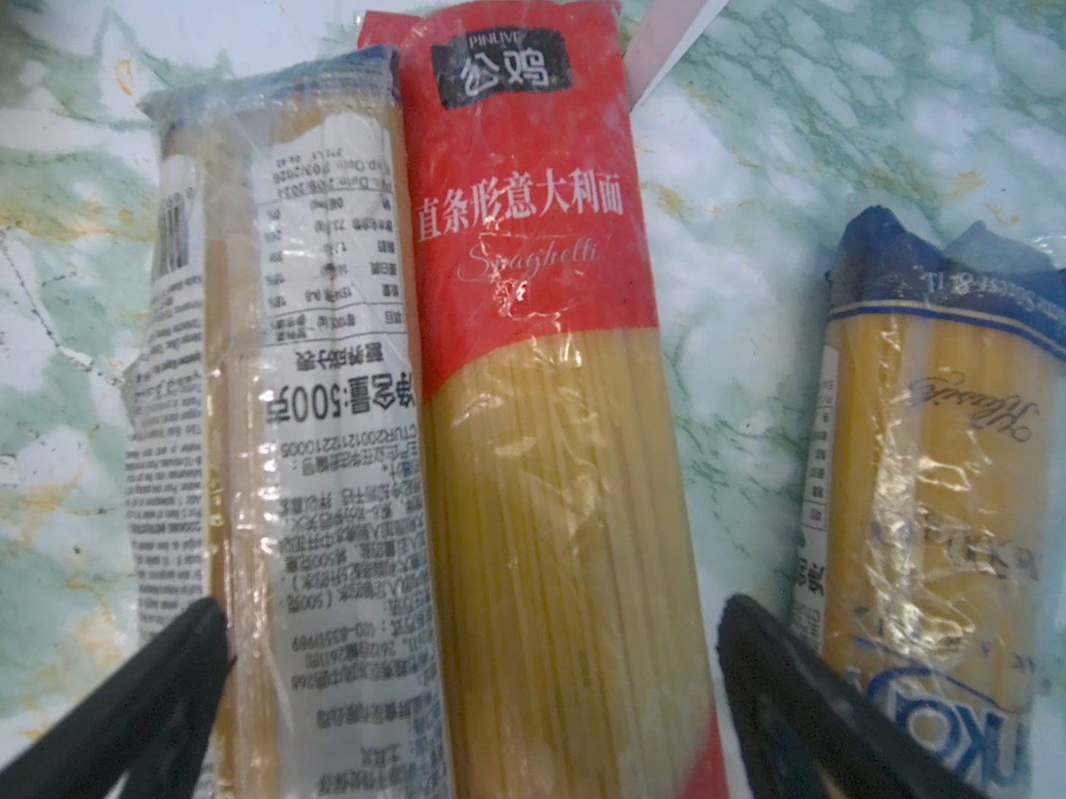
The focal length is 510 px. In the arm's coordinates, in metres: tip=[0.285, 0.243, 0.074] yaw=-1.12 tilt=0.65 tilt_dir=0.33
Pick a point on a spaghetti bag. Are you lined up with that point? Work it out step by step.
Spaghetti bag: pixel (949, 360)
Where the gripper would land if lowered vertically: (450, 572)
Gap right in the picture ≈ 0.139 m
Gap up in the picture ≈ 0.051 m
Picture right, in the arm's axes = (cos(yaw), sin(yaw)) = (cos(-1.12), sin(-1.12)) = (0.436, -0.900)
Picture up, in the arm's axes = (-sin(yaw), cos(yaw)) = (0.900, 0.436)
Move = gap right · picture right + gap up · picture up = 0.139 · (0.436, -0.900) + 0.051 · (0.900, 0.436) = (0.107, -0.103) m
Goal = tip + move = (0.285, 0.243) + (0.107, -0.103) = (0.392, 0.140) m
Distance to move = √(0.107² + (-0.103)²) = 0.149 m
Lined up (within 0.02 m)? 0.149 ≥ 0.02, so no
